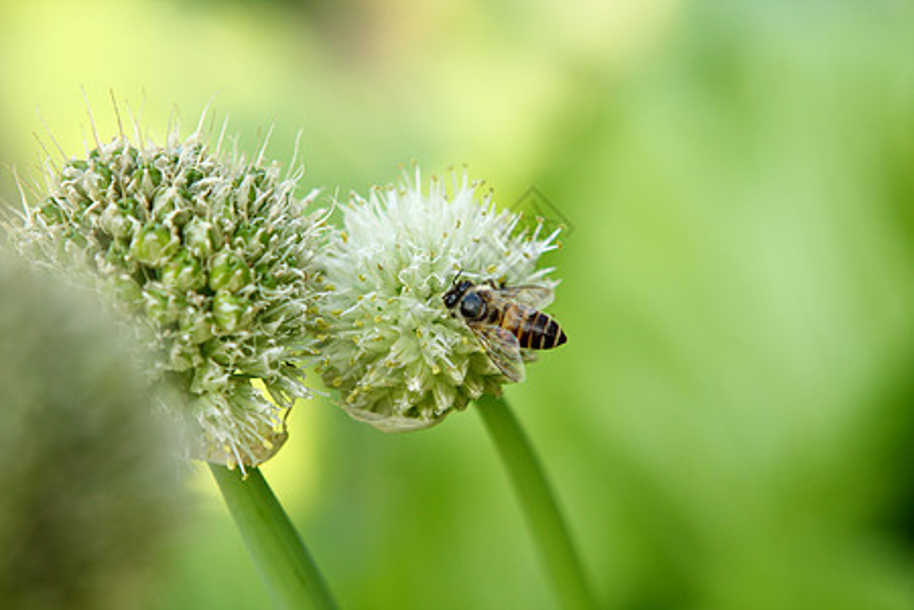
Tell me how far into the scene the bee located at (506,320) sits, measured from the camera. The bee located at (506,320) sits about 137mm away.
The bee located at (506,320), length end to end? around 11mm
